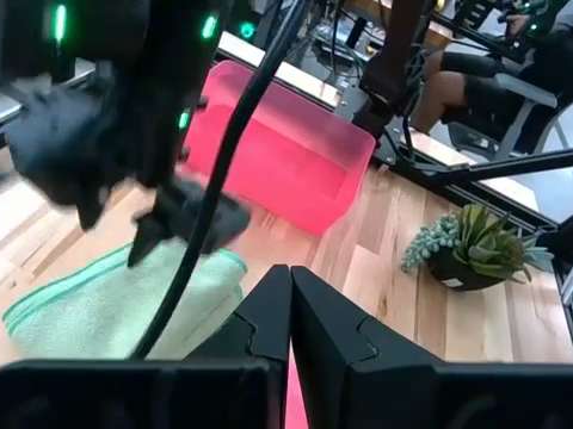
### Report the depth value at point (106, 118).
199 mm.

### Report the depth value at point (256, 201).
488 mm.

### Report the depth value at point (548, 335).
526 mm.

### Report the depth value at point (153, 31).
166 mm.

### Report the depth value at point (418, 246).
500 mm.

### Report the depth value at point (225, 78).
590 mm.

